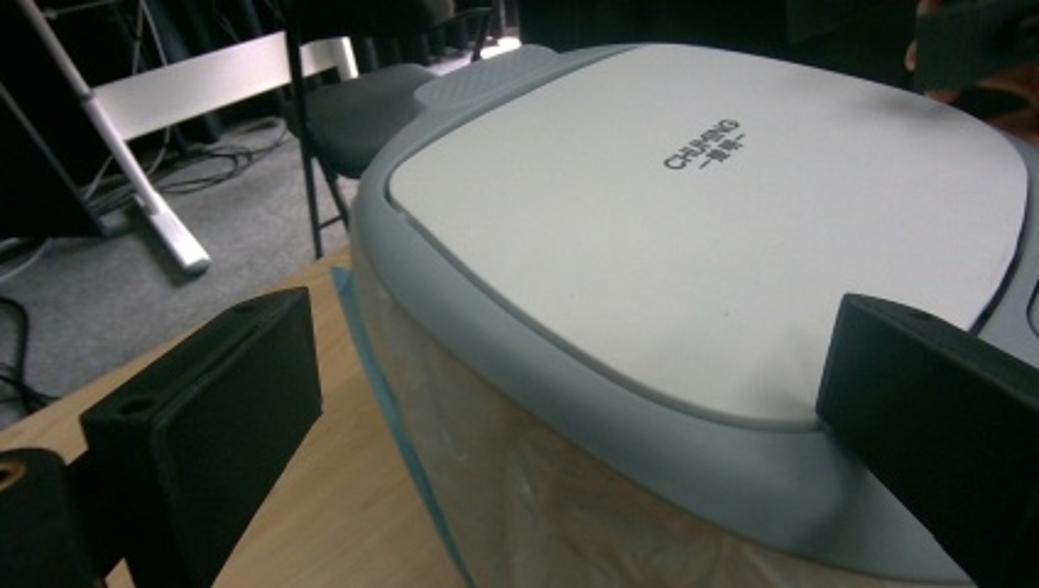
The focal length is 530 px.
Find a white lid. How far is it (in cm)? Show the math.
Pixel: (680, 258)
Edge pixels: (415, 156), (987, 299)
Size in the image = √((987 − 415)² + (299 − 156)²) = 590 px
Physical size ≈ 15.0 cm
Distance = focal length × physical size / size in the image = 530 × 15.0 / 590 = 13.5 cm
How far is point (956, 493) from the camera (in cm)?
6.4
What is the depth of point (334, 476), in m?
0.364
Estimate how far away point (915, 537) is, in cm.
7.8
